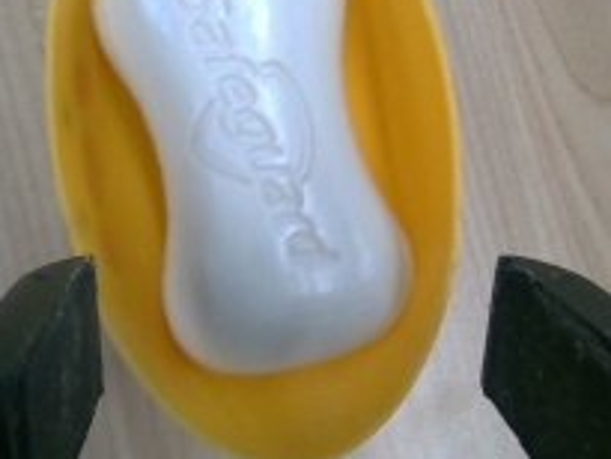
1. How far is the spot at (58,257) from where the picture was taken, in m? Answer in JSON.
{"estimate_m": 0.172}
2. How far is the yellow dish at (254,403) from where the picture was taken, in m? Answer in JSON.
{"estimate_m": 0.127}
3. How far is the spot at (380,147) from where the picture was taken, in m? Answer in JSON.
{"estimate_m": 0.137}
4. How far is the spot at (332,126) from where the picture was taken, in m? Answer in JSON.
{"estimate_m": 0.128}
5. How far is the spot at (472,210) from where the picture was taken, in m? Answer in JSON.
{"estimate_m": 0.184}
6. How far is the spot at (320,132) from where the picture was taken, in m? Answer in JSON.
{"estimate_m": 0.127}
